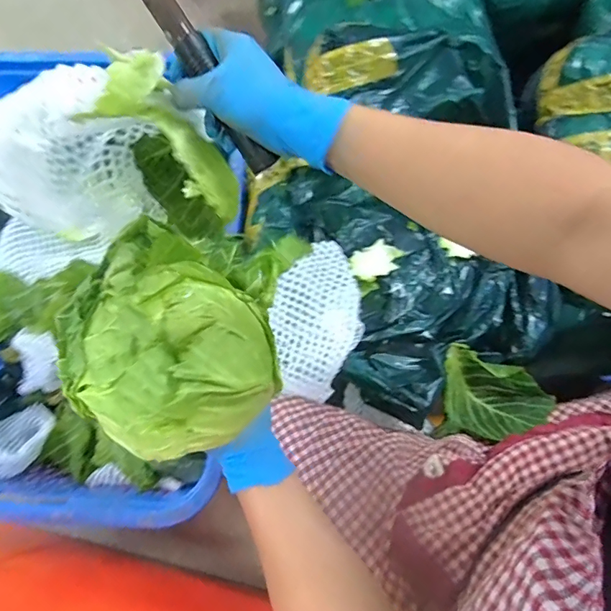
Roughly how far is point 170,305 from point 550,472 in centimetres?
43.2

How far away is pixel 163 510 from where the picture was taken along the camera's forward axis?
600mm

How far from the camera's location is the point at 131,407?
269 mm

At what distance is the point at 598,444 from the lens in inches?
18.48

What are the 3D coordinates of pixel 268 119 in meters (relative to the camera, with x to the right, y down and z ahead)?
(-0.027, -0.136, 0.326)

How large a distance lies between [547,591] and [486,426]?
433 mm

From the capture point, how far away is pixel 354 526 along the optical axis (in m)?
0.463

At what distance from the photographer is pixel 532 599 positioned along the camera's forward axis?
221 millimetres

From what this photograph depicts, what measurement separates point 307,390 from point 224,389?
0.287m

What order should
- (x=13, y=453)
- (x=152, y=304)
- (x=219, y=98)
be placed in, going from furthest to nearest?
(x=13, y=453)
(x=219, y=98)
(x=152, y=304)

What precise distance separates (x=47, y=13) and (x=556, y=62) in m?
1.408

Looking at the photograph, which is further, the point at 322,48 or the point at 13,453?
the point at 13,453

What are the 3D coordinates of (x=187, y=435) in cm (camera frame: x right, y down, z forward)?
(-7.9, 8.7, 29.8)

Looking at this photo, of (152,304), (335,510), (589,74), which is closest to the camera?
(152,304)

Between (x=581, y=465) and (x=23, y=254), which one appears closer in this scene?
(x=581, y=465)

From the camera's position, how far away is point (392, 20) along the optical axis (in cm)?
84.0

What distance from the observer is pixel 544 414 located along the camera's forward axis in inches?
24.33

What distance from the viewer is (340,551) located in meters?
0.366

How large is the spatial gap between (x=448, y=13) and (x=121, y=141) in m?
0.726

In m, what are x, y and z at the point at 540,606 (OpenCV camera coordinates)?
(0.113, 0.145, 0.215)

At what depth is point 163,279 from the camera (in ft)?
1.010

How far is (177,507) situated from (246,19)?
137.9cm

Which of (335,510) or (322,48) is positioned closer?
(335,510)
